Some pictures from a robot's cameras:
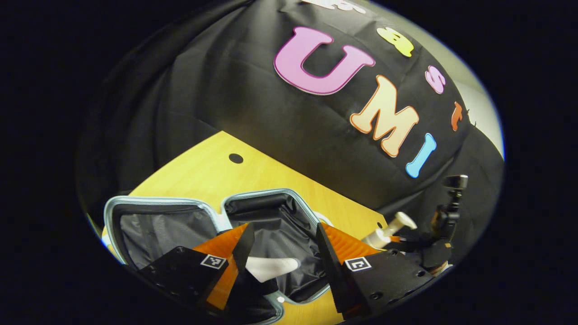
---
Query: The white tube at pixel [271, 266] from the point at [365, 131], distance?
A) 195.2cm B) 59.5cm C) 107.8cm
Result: B)
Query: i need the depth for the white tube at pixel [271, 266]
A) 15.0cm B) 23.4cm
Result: B)
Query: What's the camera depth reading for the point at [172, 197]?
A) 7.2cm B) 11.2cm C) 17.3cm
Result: C)
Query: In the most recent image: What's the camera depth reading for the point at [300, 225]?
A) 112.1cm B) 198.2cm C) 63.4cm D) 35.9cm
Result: D)
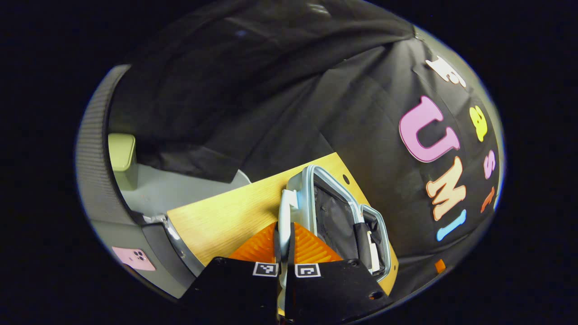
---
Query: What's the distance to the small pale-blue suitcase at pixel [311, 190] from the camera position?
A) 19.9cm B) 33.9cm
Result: A)
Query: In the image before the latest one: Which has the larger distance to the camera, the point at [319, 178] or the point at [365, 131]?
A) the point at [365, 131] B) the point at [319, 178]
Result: B)
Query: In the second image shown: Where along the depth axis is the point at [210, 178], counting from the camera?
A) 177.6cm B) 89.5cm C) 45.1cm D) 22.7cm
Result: B)
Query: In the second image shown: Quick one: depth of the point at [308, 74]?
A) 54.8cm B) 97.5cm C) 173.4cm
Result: A)
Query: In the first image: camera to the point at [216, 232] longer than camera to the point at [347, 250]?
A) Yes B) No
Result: A)
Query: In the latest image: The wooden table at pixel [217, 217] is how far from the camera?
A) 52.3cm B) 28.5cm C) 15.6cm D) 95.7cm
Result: C)
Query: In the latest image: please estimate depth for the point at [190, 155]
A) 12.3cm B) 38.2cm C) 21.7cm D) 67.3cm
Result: D)
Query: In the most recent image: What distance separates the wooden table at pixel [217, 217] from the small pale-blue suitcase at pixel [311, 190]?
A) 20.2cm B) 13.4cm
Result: B)
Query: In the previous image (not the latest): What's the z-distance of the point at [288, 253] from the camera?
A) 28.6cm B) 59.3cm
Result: A)
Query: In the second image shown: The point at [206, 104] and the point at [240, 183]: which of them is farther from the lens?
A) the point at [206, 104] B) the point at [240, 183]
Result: B)
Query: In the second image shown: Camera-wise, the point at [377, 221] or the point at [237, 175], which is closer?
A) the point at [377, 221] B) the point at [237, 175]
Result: A)
